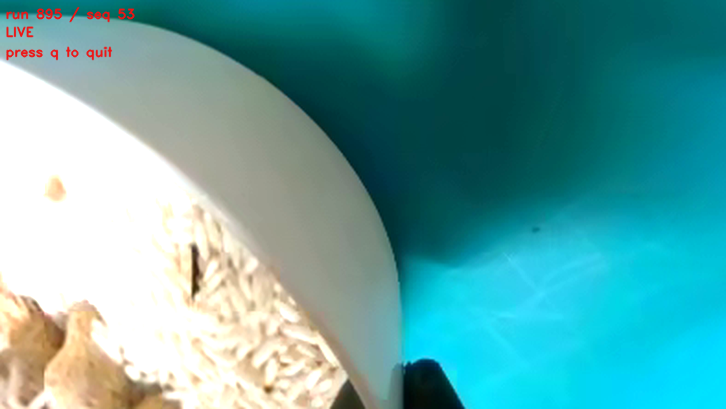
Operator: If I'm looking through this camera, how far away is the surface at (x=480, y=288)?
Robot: around 11.3 centimetres
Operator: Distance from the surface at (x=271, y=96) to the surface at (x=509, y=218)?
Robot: around 4.6 centimetres
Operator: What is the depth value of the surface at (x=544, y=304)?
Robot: around 11.1 centimetres
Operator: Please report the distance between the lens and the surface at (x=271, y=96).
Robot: around 10.0 centimetres
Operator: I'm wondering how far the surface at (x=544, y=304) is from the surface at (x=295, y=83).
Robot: around 6.1 centimetres
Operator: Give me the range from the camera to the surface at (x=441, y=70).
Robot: around 9.4 centimetres
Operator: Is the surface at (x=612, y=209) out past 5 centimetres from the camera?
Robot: yep
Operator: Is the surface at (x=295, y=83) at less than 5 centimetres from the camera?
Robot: nope
